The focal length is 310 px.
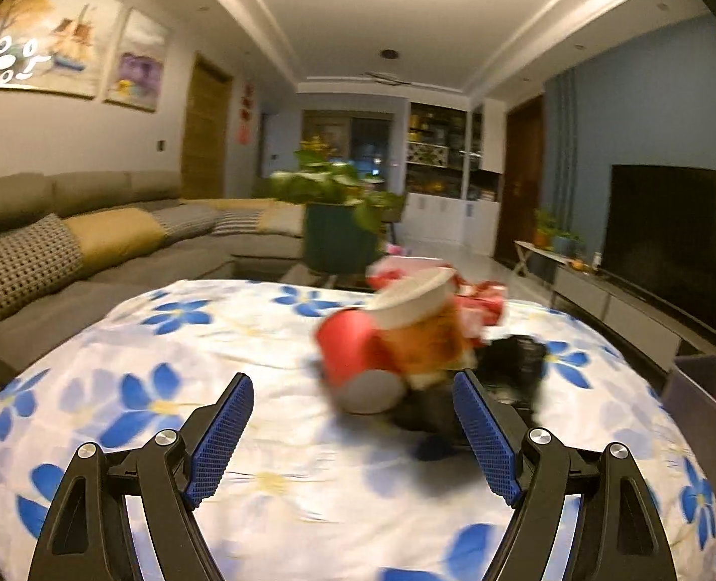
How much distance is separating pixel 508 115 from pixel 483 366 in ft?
16.220

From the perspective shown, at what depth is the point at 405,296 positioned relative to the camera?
0.219 m

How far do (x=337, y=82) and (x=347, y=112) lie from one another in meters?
0.573

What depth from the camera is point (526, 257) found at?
303.4 cm

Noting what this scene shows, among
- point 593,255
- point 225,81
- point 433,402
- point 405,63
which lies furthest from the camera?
point 405,63

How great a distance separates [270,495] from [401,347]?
136 millimetres

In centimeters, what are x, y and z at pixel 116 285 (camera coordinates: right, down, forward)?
(-90.6, -2.7, 89.2)

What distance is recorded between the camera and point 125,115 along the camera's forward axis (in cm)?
141.9

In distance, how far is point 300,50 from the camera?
10.035 feet

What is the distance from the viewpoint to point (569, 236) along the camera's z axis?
7.600ft

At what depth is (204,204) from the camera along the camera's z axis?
212.8 centimetres

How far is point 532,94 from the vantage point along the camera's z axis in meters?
2.961

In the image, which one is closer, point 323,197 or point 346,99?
point 323,197

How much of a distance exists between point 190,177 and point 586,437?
326.4cm

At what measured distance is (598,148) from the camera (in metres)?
1.872

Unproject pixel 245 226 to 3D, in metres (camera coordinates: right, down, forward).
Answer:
(-0.779, -0.450, 2.010)

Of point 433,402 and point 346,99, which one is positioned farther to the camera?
point 346,99
